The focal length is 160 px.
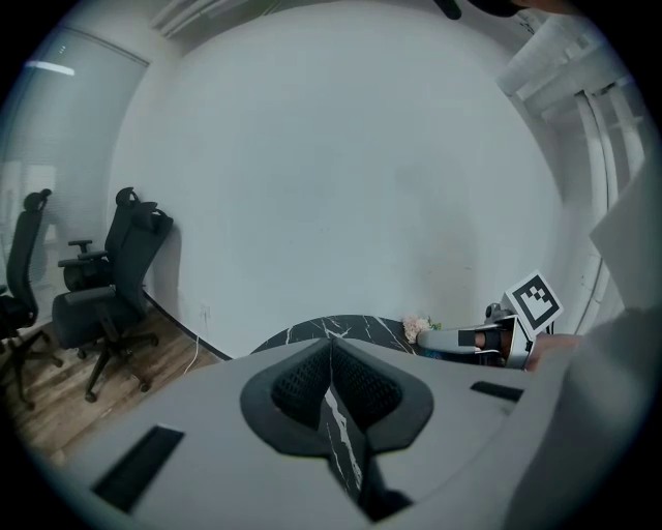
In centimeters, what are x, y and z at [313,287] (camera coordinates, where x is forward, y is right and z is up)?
(65.4, -7.1, -10.0)

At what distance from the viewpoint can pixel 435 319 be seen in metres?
0.593

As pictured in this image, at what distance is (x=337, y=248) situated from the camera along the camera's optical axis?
1.981 ft

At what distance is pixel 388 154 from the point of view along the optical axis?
49.8 cm

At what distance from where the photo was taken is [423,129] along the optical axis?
449 millimetres

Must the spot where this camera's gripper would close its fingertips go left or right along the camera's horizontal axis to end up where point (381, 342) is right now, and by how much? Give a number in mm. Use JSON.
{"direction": "right", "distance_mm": 170}

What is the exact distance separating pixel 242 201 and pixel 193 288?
67.6cm

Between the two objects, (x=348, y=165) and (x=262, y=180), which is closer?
(x=348, y=165)

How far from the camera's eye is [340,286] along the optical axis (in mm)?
632

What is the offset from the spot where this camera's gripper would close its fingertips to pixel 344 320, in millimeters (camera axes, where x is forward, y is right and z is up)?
(481, 48, -169)

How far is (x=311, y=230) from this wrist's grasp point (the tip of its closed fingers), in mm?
535

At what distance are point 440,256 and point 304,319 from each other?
63.6cm

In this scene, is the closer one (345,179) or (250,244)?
(345,179)

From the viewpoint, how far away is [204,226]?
2.292 feet

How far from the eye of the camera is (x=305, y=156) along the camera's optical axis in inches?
21.60

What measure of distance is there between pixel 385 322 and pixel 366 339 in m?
0.146

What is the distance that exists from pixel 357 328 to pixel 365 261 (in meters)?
0.259

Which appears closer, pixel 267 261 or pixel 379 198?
pixel 379 198

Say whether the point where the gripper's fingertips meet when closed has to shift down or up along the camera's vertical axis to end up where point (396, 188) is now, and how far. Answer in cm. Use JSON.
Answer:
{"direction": "up", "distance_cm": 33.0}

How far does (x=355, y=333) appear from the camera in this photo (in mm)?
527

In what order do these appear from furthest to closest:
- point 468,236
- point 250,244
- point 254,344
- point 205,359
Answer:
point 205,359 > point 254,344 > point 250,244 > point 468,236

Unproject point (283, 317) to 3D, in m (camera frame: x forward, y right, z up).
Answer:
(0.712, -0.224, -0.258)

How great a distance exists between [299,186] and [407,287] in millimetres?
588

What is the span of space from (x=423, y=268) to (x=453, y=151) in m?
0.496

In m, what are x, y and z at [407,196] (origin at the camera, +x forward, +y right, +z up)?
(0.520, 0.283, 0.250)

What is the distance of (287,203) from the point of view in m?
0.601

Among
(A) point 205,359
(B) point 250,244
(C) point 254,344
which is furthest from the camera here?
(A) point 205,359
